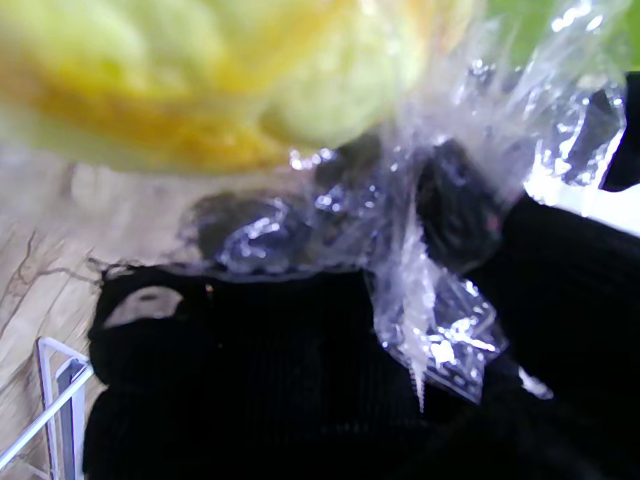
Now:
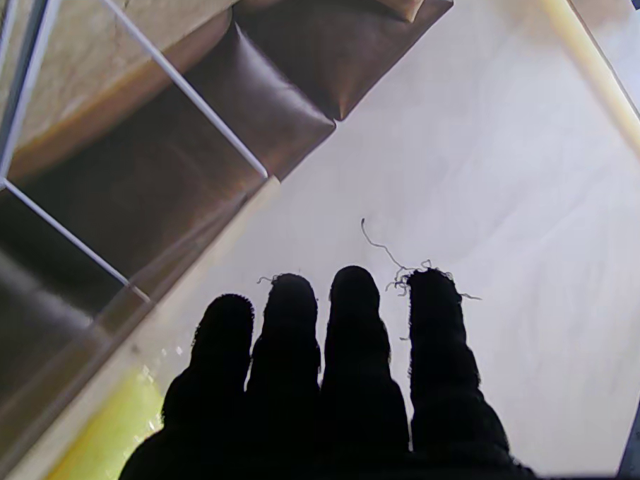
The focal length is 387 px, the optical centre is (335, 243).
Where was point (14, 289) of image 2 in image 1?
out of view
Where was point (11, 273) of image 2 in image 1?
out of view
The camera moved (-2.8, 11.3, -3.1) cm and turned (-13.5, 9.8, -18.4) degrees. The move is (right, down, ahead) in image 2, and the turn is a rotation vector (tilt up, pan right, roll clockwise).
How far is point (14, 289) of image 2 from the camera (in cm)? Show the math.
In image 1: out of view, so can't triangulate
Estimated depth ≈ 37.5 cm
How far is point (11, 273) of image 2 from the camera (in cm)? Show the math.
In image 1: out of view, so can't triangulate
Estimated depth ≈ 37.5 cm
